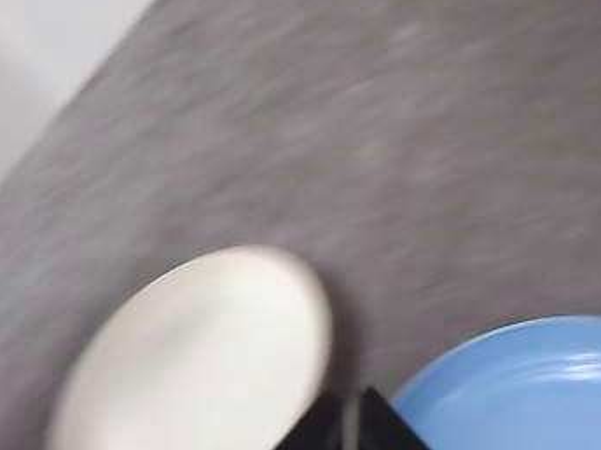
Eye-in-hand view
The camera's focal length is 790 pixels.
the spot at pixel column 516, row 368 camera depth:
40 cm
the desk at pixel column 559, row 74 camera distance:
54 cm
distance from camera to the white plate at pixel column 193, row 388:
51 cm
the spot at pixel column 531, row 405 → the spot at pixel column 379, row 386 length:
9 cm
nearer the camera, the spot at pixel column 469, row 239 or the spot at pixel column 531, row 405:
the spot at pixel column 531, row 405
